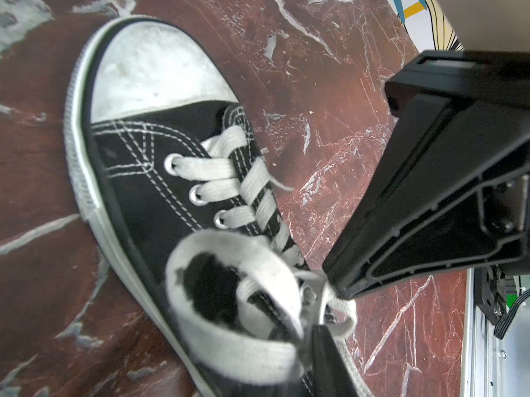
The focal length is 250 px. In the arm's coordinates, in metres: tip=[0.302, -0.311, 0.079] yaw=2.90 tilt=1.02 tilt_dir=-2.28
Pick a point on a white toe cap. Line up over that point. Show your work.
White toe cap: pixel (153, 68)
Going straight down, the gripper lands at: (298, 335)
Gap right in the image ≈ -0.067 m
Gap up in the image ≈ 0.106 m
Image right, in the arm's axes = (cos(yaw), sin(yaw)) = (cos(2.90), sin(2.90)) = (-0.971, 0.239)
Image up, in the arm's axes = (-sin(yaw), cos(yaw)) = (-0.239, -0.971)
Move = gap right * image right + gap up * image up = -0.067 * (-0.971, 0.239) + 0.106 * (-0.239, -0.971) = (0.040, -0.119) m
New position = tip + move = (0.302, -0.311) + (0.040, -0.119) = (0.342, -0.430) m
Distance to move = sqrt(0.040^2 + (-0.119)^2) = 0.126 m
Already lined up (within 0.02 m)? 0.126 >= 0.02, so no
